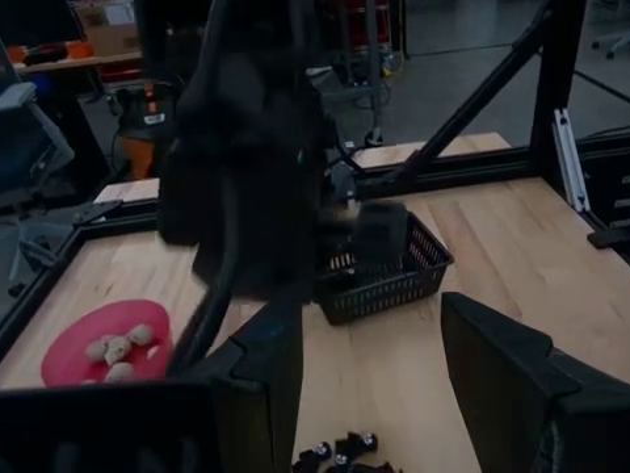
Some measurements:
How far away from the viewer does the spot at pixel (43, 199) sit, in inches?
approximately 102.7in
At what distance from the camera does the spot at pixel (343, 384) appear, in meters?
approximately 0.398m
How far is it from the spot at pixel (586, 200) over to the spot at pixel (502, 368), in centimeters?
approximately 60.5cm
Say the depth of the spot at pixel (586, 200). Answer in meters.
approximately 0.564m
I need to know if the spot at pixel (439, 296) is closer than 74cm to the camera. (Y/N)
Y
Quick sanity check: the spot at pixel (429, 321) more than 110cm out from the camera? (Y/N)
N
